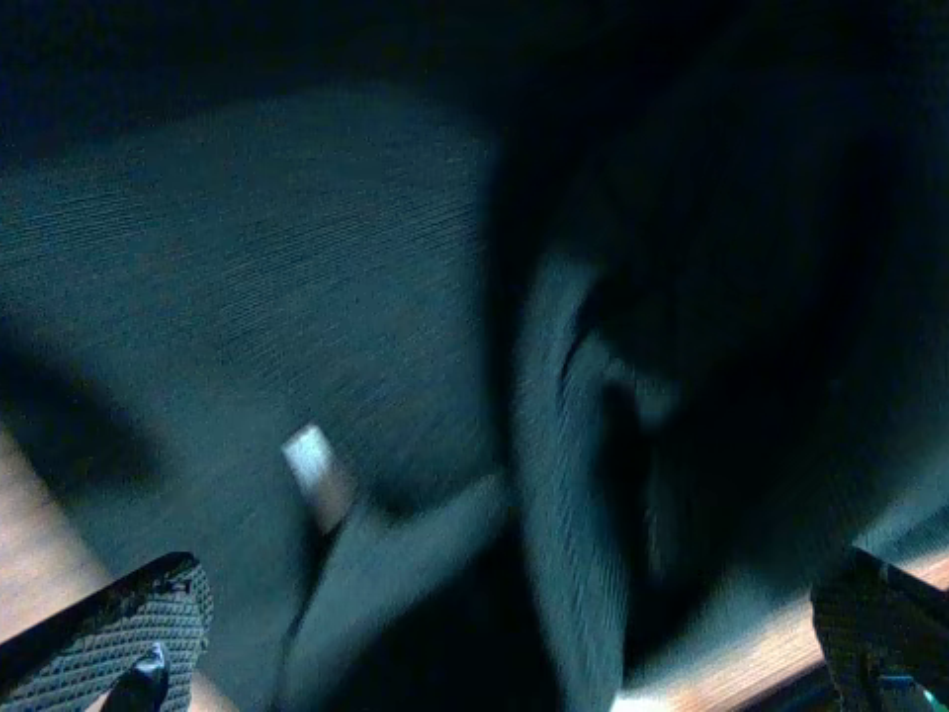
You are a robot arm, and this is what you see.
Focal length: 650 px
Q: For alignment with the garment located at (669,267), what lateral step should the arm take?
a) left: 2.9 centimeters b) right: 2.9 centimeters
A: b) right: 2.9 centimeters
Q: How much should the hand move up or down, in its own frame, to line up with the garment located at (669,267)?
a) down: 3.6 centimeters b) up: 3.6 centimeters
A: b) up: 3.6 centimeters
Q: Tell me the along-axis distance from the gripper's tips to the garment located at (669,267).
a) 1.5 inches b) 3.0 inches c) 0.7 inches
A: a) 1.5 inches
